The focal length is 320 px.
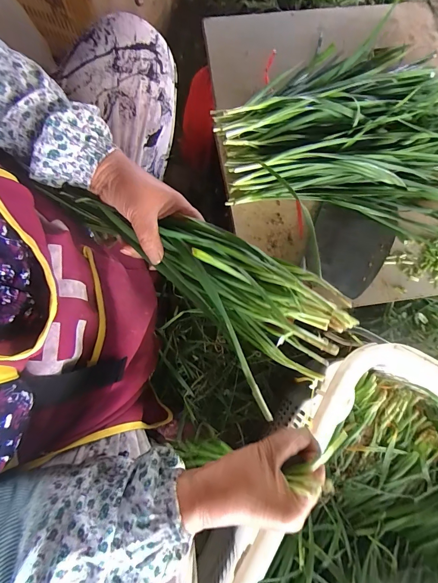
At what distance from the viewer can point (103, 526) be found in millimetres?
258

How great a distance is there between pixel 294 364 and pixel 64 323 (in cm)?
23.4

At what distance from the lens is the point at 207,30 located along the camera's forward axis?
0.59 m

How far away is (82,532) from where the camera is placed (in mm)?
252

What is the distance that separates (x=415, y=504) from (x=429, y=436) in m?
0.11

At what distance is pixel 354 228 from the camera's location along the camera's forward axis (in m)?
0.53

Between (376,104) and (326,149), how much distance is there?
0.383 feet

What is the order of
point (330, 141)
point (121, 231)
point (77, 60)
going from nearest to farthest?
point (121, 231) < point (77, 60) < point (330, 141)

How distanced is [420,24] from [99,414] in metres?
0.88

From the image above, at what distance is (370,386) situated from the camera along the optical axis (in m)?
0.50

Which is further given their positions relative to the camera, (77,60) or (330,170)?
(330,170)

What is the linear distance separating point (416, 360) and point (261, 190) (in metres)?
0.32

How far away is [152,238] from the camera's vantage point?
1.133 feet

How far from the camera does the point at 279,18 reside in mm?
614

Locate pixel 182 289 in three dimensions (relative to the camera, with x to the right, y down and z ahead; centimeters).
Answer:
(-4.1, -0.3, 35.7)

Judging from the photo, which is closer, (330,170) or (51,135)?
(51,135)

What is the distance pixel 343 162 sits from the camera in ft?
1.62

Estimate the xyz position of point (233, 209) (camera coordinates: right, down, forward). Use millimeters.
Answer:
(24, -135, 525)

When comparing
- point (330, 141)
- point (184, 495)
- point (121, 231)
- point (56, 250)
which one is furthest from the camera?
point (330, 141)

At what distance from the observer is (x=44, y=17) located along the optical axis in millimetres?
746

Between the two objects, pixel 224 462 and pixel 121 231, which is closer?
pixel 224 462

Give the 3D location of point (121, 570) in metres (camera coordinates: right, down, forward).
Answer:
(-0.085, 0.243, 0.276)

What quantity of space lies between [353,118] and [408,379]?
40.8 cm
